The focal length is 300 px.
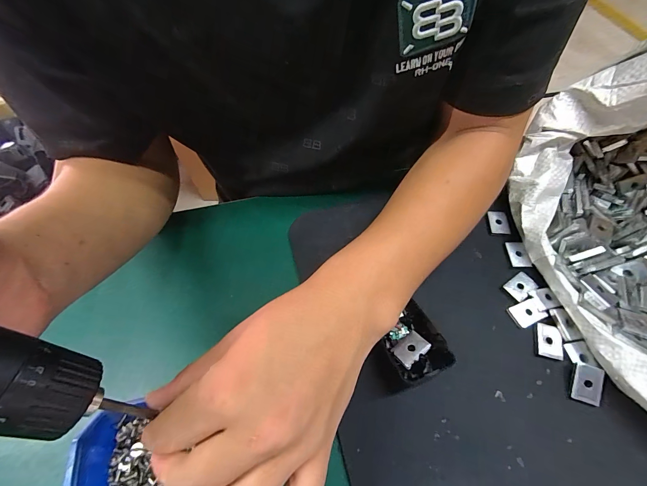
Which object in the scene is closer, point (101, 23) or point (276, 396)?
point (276, 396)

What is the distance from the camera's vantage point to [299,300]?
6.64 inches

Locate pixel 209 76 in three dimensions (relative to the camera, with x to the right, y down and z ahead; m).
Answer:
(-0.081, -0.118, 0.215)

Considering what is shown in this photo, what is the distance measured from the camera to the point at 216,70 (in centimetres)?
21.1

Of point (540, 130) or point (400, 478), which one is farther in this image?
point (540, 130)

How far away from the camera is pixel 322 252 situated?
0.32m

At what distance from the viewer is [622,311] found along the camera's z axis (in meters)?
0.25

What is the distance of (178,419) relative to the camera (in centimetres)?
13.7

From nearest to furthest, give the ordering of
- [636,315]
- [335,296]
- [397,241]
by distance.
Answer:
1. [335,296]
2. [397,241]
3. [636,315]

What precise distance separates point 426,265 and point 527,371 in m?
0.14

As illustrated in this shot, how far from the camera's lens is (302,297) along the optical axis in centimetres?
17.2

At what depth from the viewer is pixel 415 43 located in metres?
0.19

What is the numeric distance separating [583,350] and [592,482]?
3.70 inches

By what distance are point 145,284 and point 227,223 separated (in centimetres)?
10.2

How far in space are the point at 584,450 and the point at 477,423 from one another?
0.248 feet

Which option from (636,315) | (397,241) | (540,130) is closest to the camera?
(397,241)

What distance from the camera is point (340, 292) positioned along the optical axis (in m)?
0.17

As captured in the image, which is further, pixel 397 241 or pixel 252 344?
pixel 397 241

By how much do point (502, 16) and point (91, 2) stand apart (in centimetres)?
23.5

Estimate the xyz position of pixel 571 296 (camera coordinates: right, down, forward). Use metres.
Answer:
(0.212, 0.046, 0.259)

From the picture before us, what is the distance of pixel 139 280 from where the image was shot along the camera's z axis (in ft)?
1.00

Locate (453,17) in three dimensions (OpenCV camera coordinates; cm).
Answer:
(7.8, -13.4, 18.0)

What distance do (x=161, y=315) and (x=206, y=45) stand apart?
232 millimetres
